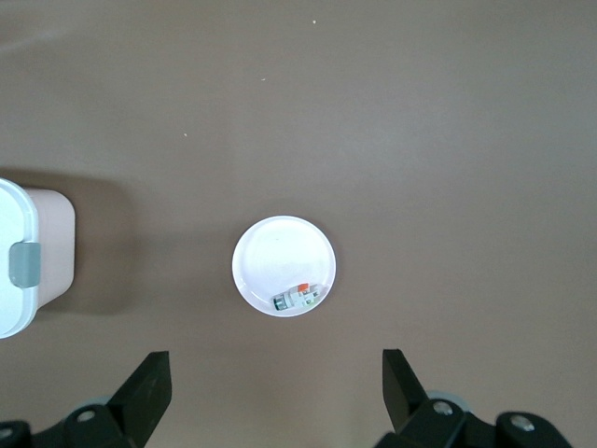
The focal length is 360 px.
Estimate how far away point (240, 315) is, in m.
0.675
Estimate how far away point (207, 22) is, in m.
0.614
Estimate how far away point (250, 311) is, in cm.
67.4
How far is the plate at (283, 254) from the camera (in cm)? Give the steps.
Actual size ≈ 18.4 cm
Opposite edges: (232, 266), (335, 266)
Size in the image = 335 - 232 = 103 px
Depth = focal length * actual size / size in the image = 360 * 18.4 / 103 = 64.3 cm
